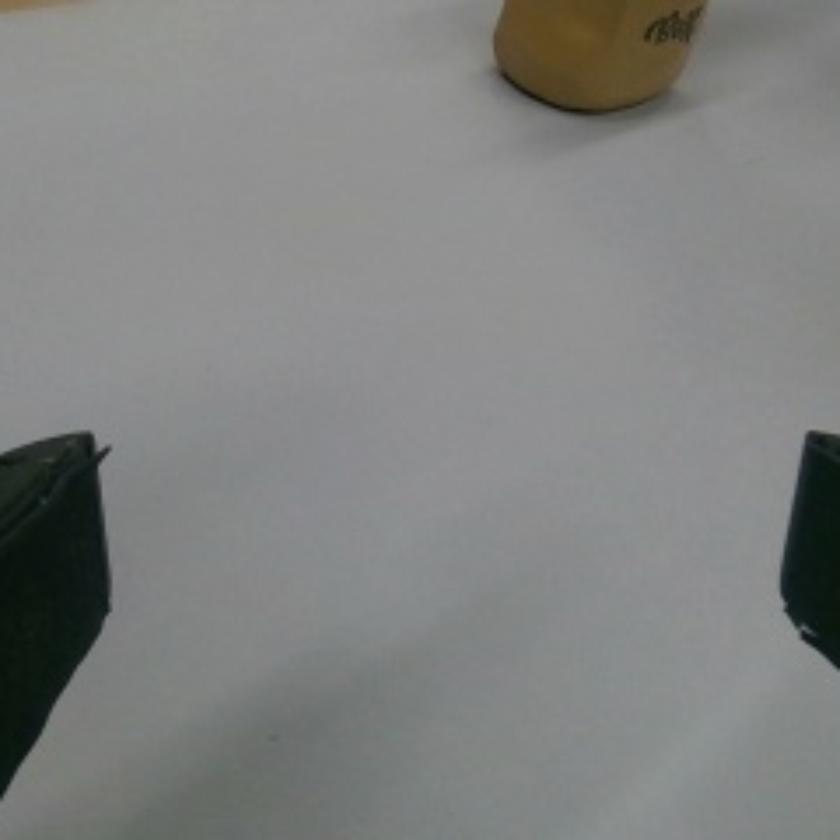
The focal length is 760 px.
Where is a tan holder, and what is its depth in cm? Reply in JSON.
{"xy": [603, 54], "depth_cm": 28.8}
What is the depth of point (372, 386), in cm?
19.2
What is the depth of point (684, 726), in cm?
13.8
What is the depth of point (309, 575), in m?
0.154
